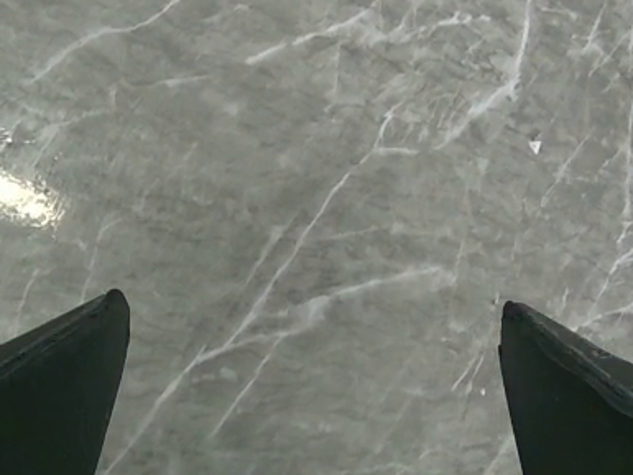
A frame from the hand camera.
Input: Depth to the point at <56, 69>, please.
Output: 287 millimetres
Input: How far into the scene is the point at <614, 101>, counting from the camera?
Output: 445 millimetres
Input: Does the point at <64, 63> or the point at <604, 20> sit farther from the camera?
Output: the point at <604, 20>
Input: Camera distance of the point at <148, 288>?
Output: 298 millimetres
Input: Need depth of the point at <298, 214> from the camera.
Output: 333 millimetres
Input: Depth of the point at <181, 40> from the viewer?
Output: 313 millimetres
